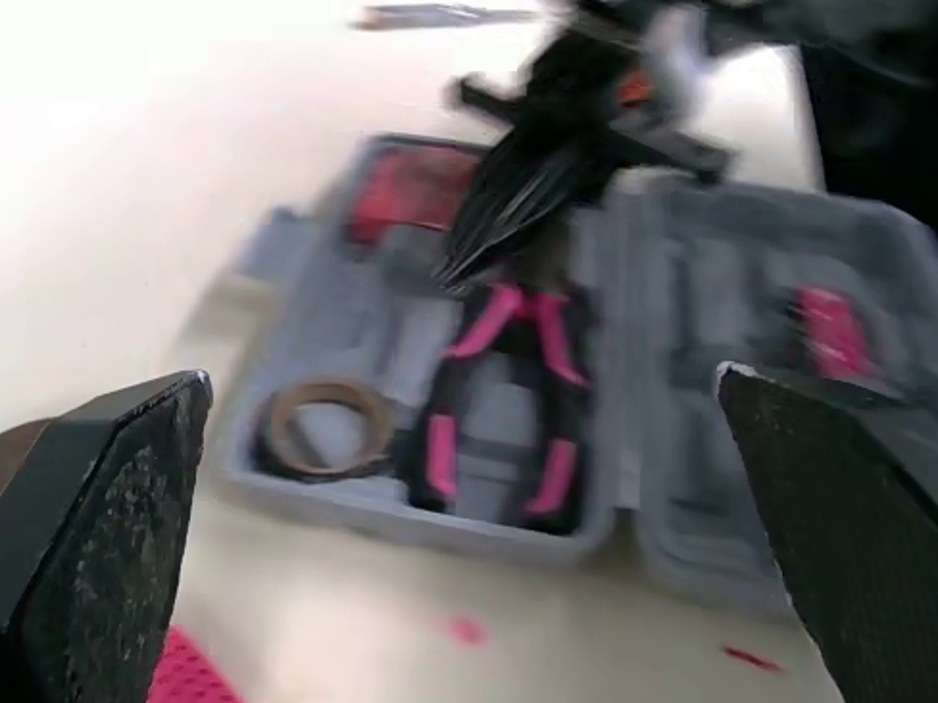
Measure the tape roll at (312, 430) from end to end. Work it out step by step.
True size ~ 4.6 cm
Endpoints: (258, 430), (394, 430)
Size in pixels = 394 - 258 = 136 px
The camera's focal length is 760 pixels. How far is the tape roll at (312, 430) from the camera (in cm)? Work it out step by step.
Depth = focal length * true size / size in pixels = 760 * 4.6 / 136 = 25.7 cm
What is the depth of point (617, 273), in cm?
29.6
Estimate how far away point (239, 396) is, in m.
0.262
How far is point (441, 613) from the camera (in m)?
0.224
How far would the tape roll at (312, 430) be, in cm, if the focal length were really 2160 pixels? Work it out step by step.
Depth = focal length * true size / size in pixels = 2160 * 4.6 / 136 = 73.1 cm
